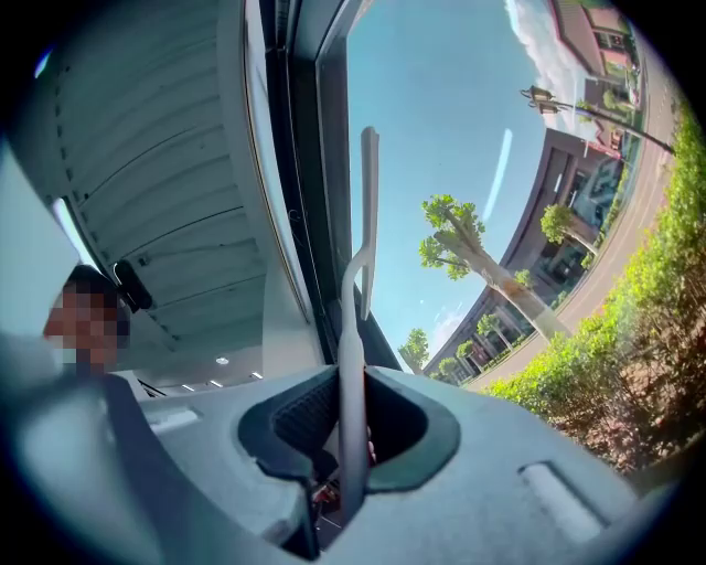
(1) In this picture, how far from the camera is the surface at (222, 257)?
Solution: 126.0cm.
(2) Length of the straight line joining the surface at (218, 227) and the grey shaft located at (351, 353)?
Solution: 157.7cm or so.
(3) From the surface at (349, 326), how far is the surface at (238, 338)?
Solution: approx 243.5cm
